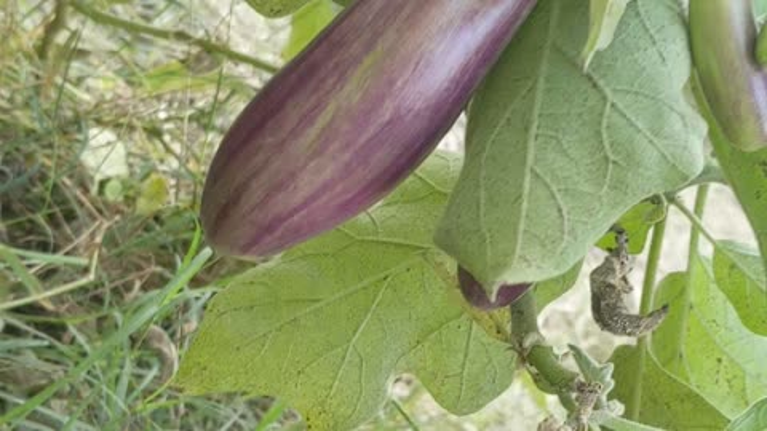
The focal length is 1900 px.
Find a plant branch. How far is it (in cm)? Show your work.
Pixel: (644, 310)
Endpoints: (631, 419), (660, 221)
Size in the image = sqrt((660 - 631)^2 + (419 - 221)^2) = 200 px
Physical size: about 12.3 cm
Depth = focal length * physical size / size in the image = 1900 * 12.3 / 200 = 116.8 cm
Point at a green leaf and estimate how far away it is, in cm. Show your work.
Pixel: (636, 224)
Endpoints: (604, 249), (665, 200)
Size in the image = sqrt((665 - 604)^2 + (249 - 200)^2) = 78 px
Physical size: about 4.8 cm
Depth = focal length * physical size / size in the image = 1900 * 4.8 / 78 = 116.9 cm
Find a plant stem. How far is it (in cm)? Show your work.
Pixel: (689, 267)
Endpoints: (678, 359), (700, 185)
Size in the image = sqrt((700 - 678)^2 + (359 - 185)^2) = 175 px
Physical size: about 11.1 cm
Depth = focal length * physical size / size in the image = 1900 * 11.1 / 175 = 120.5 cm
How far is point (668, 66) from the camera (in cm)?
88.0
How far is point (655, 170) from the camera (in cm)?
87.4
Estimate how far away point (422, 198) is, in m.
1.10
